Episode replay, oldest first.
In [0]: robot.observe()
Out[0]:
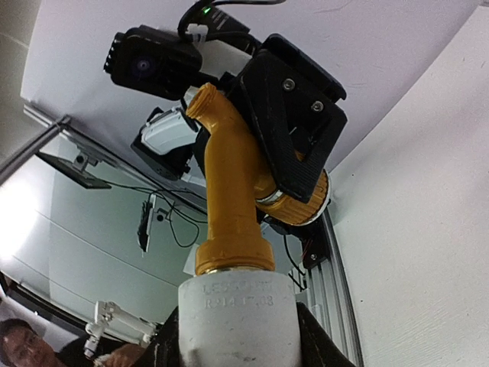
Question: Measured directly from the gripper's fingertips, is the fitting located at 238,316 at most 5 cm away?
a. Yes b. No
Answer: a

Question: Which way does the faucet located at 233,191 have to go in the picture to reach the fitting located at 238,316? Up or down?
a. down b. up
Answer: a

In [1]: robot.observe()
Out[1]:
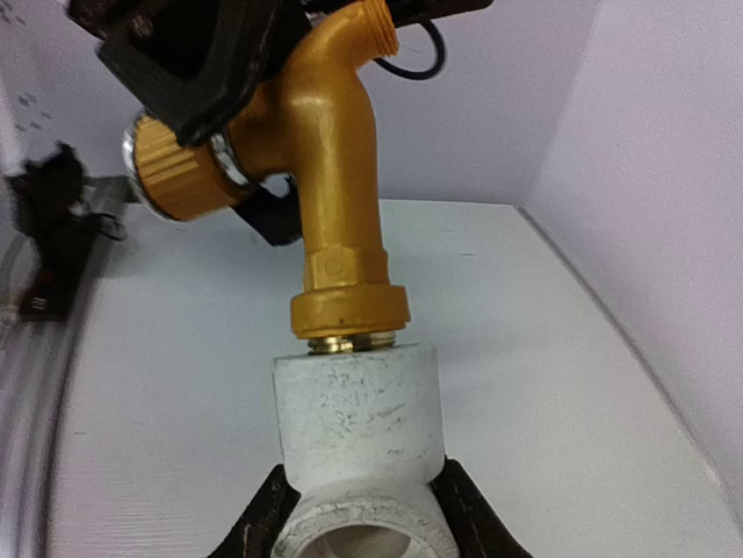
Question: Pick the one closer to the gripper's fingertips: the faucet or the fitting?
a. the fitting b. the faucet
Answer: a

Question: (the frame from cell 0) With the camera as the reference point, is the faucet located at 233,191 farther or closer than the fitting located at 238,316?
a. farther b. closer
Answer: a

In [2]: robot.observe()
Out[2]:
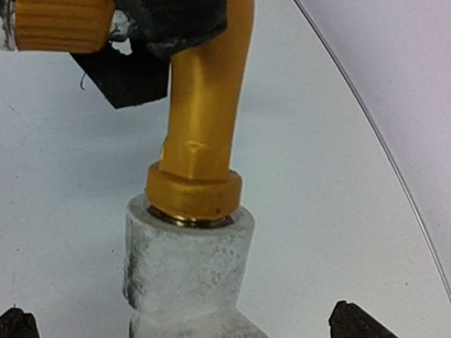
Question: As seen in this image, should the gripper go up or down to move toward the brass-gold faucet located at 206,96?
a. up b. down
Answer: a

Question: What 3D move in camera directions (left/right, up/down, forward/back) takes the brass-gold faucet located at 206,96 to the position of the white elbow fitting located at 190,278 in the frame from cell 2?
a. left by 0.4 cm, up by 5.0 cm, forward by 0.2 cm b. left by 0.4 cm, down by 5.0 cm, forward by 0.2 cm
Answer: b

